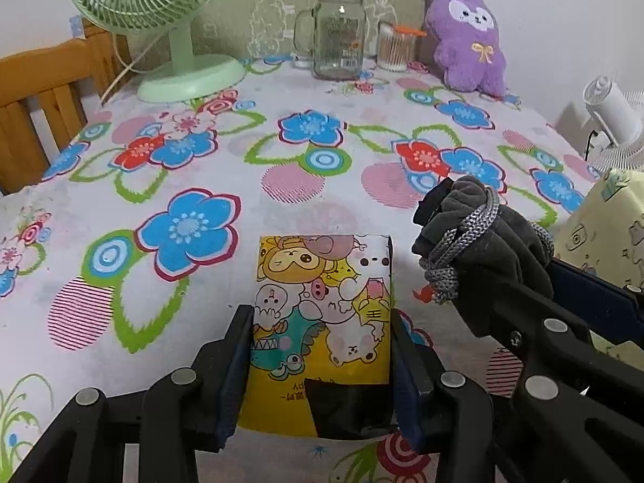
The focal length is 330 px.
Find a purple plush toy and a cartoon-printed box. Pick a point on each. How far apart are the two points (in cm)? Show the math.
Purple plush toy: pixel (469, 53), depth ~ 43.5 cm
Cartoon-printed box: pixel (325, 293), depth ~ 10.8 cm
Offset across the image ~ 38.3 cm
Depth offset = 43.5 - 10.8 = 32.7 cm
Total distance = sqrt(offset across the image**2 + depth offset**2) = sqrt(38.3**2 + 32.7**2) = 50.4 cm
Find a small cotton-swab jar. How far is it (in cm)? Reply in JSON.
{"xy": [397, 39], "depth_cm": 46.7}
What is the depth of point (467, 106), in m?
0.424
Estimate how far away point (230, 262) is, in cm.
21.8
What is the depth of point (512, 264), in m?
0.099
